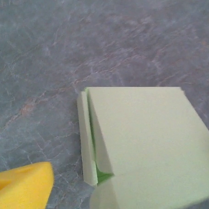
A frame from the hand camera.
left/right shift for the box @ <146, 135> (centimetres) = 1.5 right
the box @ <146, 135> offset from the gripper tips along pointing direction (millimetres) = 85
